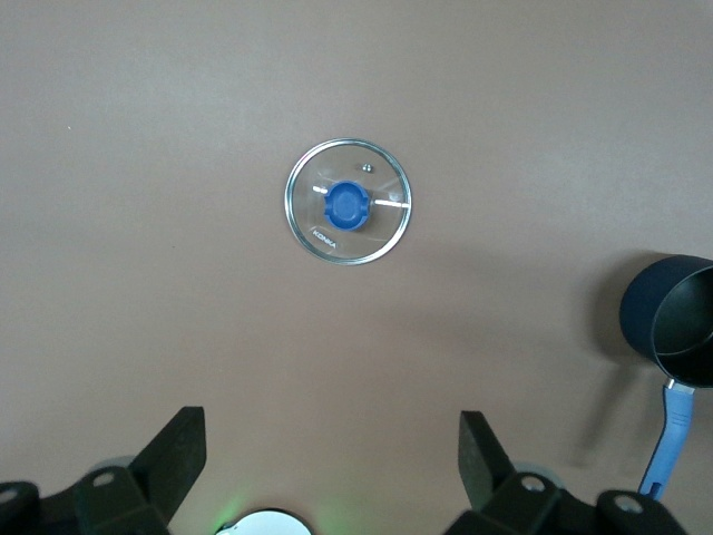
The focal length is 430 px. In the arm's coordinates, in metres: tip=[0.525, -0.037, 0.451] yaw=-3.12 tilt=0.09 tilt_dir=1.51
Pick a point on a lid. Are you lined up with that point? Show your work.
Lid: pixel (348, 194)
Going straight down, the gripper lands at: (355, 260)
Gap right in the image ≈ -0.005 m
Gap up in the image ≈ 0.091 m
Image right, in the arm's axes = (cos(yaw), sin(yaw)) = (cos(-3.12), sin(-3.12)) = (-1.000, -0.022)
Image up, in the arm's axes = (-sin(yaw), cos(yaw)) = (0.022, -1.000)
Move = gap right * image right + gap up * image up = -0.005 * (-1.000, -0.022) + 0.091 * (0.022, -1.000) = (0.007, -0.091) m
New position = tip + move = (0.525, -0.037) + (0.007, -0.091) = (0.532, -0.128) m
Distance to move = sqrt(0.007^2 + (-0.091)^2) = 0.091 m
Lined up (within 0.02 m)? 0.091 >= 0.02, so no
